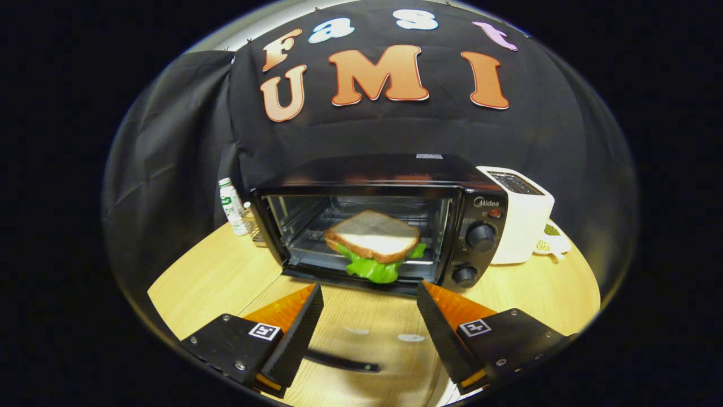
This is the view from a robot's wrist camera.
If I drew a straight line from point x=352, y=204 to the toaster oven at x=480, y=198, how long would it be in centimeters? Digits only.
32.4

If I drew a straight line from point x=281, y=184 to the sandwich at x=374, y=243, how long would it be in centimeters? Digits only.
14.4

If I drew a straight line from point x=286, y=90 to point x=328, y=315, how long would it be in centimeters? Digits only.
91.2

